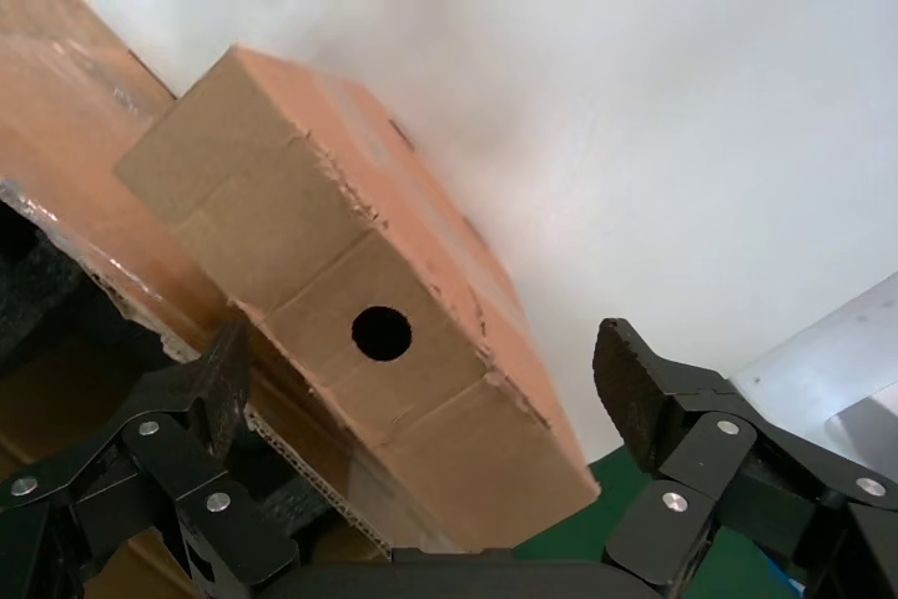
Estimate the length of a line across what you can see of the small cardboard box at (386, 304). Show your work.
Real span ≈ 18.0 cm
Endpoints: (199, 81), (565, 517)
Span in pixels = √((565 − 199)² + (517 − 81)²) = 569 px
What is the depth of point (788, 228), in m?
0.39
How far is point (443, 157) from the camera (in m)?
0.38
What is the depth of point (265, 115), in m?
0.15
